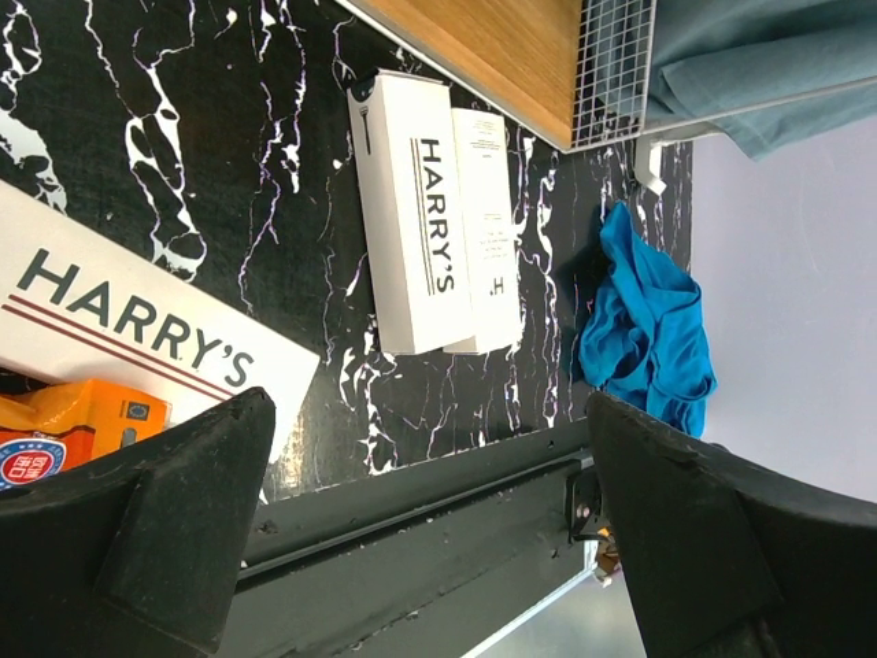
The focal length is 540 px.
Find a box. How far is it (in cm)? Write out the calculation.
Pixel: (400, 110)
Edges: (395, 71), (425, 351)
Apparent size = √((425 - 395)² + (351 - 71)²) = 282 px
Physical size ≈ 16.6 cm
Distance from the camera = focal length · physical size / apparent size = 540 · 16.6 / 282 = 31.8 cm
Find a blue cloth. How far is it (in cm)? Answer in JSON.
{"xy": [644, 348], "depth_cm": 55.7}
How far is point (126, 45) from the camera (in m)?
0.236
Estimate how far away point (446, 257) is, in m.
0.343
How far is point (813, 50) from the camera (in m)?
0.424
